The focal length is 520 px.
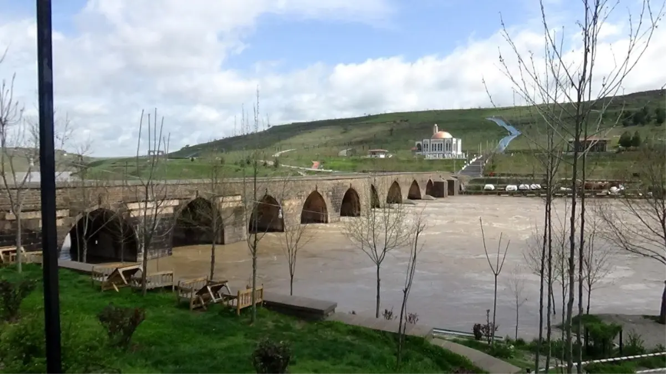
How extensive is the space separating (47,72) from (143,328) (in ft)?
24.5

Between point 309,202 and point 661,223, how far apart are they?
2869 cm

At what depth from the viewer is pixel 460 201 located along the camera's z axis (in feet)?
199

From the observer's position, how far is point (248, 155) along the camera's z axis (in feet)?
67.3

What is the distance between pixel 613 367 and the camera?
929 cm

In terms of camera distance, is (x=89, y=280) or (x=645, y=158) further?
(x=645, y=158)

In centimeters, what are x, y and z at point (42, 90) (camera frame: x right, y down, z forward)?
(-190, -64, 343)

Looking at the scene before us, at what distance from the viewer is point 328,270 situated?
22391mm

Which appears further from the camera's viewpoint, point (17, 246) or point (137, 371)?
point (17, 246)

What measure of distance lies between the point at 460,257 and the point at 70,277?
17.1m

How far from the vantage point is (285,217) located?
33312mm

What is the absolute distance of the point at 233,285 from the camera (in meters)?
18.8

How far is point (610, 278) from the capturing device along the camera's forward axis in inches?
798

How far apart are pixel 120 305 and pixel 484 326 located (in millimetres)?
8440

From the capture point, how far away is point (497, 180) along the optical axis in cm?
7444

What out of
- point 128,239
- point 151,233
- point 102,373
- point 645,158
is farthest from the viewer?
point 128,239

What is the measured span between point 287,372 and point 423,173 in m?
60.0

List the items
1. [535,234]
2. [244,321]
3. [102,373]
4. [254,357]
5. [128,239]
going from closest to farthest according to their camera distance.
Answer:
1. [102,373]
2. [254,357]
3. [244,321]
4. [128,239]
5. [535,234]

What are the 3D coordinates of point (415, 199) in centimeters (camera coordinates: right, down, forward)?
(1028, 152, 6500)

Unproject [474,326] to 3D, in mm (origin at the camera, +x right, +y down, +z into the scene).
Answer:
(3422, 3356, 12594)

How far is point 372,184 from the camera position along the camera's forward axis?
4594 centimetres

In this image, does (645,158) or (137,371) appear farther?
(645,158)

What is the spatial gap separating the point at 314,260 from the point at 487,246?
9691mm
